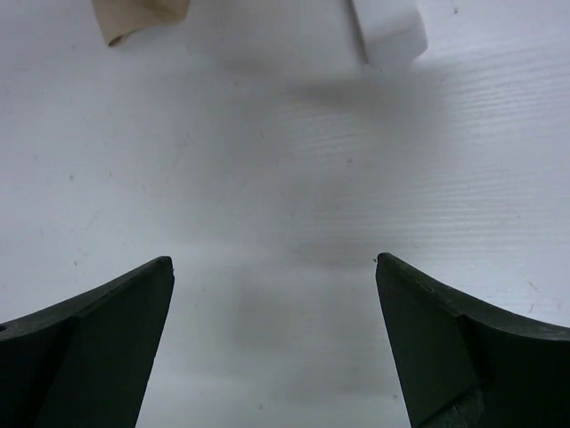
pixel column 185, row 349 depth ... 24.4 cm.
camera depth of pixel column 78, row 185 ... 25.1 cm.
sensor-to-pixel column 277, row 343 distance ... 22.9 cm.
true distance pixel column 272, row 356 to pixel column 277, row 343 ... 1.0 cm.
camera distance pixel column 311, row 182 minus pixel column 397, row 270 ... 9.5 cm.
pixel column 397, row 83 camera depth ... 19.9 cm.
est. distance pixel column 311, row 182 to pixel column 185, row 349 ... 14.5 cm.
